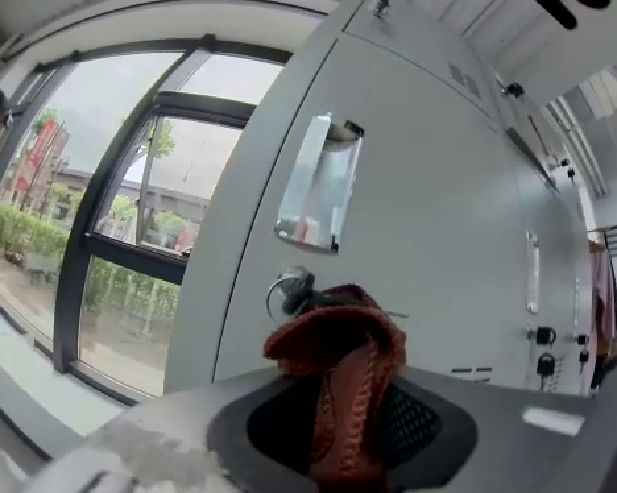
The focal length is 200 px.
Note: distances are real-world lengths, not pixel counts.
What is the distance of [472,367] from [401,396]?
13.4cm

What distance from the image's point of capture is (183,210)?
0.974 meters

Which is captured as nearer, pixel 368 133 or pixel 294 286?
pixel 294 286

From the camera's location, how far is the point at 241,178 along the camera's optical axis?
0.123 m

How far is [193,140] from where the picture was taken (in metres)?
0.975

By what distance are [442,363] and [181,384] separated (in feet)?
0.611

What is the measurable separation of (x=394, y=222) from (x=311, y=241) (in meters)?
0.063

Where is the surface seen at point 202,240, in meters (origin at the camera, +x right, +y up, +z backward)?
(-0.064, 0.004, -0.114)

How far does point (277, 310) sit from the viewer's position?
109mm

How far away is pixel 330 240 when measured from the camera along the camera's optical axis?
0.123m

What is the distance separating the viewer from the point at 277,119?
0.441ft

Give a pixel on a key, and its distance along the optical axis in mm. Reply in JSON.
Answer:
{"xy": [292, 295], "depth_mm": 111}

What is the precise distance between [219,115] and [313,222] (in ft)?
3.773

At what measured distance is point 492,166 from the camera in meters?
0.180

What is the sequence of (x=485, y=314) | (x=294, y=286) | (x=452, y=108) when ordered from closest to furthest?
(x=294, y=286) → (x=485, y=314) → (x=452, y=108)

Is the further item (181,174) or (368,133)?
(181,174)

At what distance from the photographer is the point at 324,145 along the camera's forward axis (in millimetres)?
136

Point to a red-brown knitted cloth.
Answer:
[340,378]

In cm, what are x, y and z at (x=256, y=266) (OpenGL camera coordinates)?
(-3.0, -1.2, -11.3)
